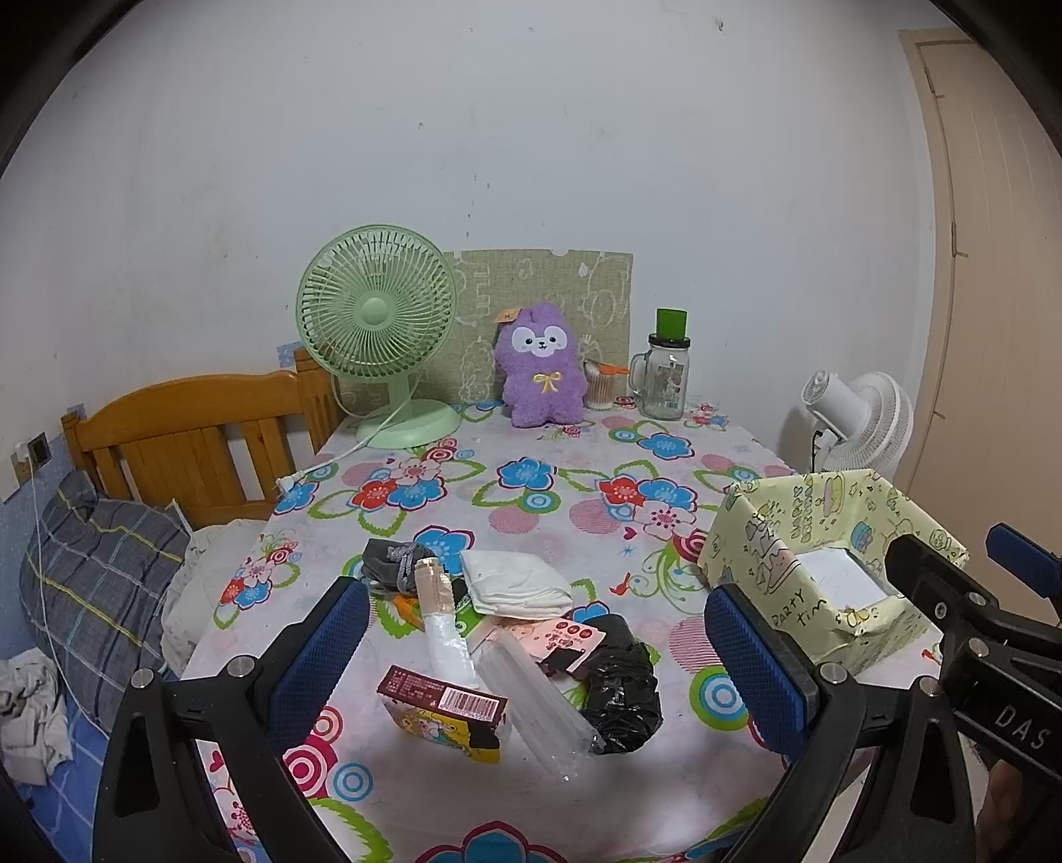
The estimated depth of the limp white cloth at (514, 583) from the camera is 11 inches.
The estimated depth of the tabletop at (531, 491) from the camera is 19 inches.
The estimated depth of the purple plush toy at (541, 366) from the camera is 25 inches.
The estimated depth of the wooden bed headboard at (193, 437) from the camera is 26 inches.
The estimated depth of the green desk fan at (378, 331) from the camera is 18 inches.
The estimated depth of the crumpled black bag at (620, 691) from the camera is 8 inches.
